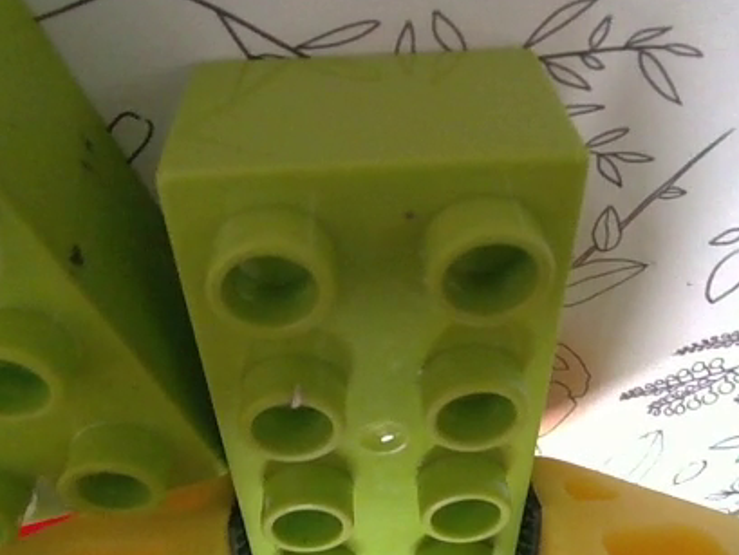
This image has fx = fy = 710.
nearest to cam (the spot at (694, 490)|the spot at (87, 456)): The spot at (87, 456).
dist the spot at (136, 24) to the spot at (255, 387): 1.3 inches.
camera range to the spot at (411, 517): 3.1 inches.
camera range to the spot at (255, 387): 2.4 inches.
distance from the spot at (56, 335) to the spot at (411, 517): 1.7 inches.
